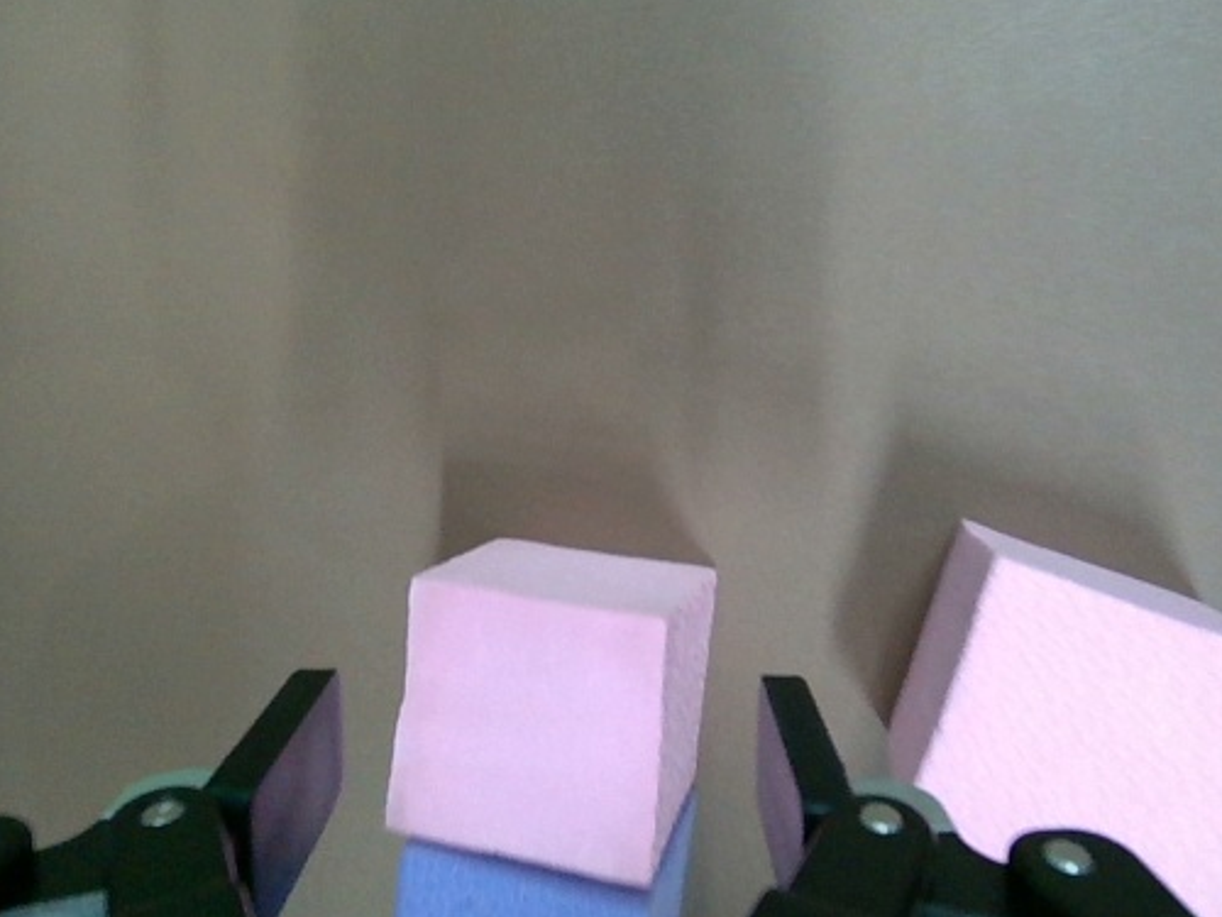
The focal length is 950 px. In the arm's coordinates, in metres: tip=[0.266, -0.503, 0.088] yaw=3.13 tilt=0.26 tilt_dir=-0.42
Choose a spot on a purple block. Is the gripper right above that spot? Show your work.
Purple block: at (468, 905)
Where the gripper would land: (591, 692)
Error right in the picture: about -0.027 m
Error up in the picture: about -0.044 m
Picture right, in the arm's axes = (cos(yaw), sin(yaw)) = (cos(3.13), sin(3.13)) = (-1.000, 0.012)
Picture up, in the arm's axes = (-sin(yaw), cos(yaw)) = (-0.012, -1.000)
Move = error right * picture right + error up * picture up = -0.027 * (-1.000, 0.012) + (-0.044) * (-0.012, -1.000) = (0.028, 0.044) m
Goal = tip + move = (0.266, -0.503) + (0.028, 0.044) = (0.294, -0.459) m
Distance to move = sqrt(0.028^2 + 0.044^2) = 0.052 m
Lined up (within 0.02 m)? 0.052 >= 0.02, so no
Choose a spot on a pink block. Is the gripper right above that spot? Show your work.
Pink block: at (556, 661)
Where the gripper would land: (591, 692)
Error right in the picture: about -0.008 m
Error up in the picture: about 0.006 m
Picture right, in the arm's axes = (cos(yaw), sin(yaw)) = (cos(3.13), sin(3.13)) = (-1.000, 0.012)
Picture up, in the arm's axes = (-sin(yaw), cos(yaw)) = (-0.012, -1.000)
Move = error right * picture right + error up * picture up = -0.008 * (-1.000, 0.012) + 0.006 * (-0.012, -1.000) = (0.008, -0.006) m
Goal = tip + move = (0.266, -0.503) + (0.008, -0.006) = (0.274, -0.509) m
Distance to move = sqrt(0.008^2 + (-0.006)^2) = 0.010 m
Lined up (within 0.02 m)? 0.010 < 0.02, so yes
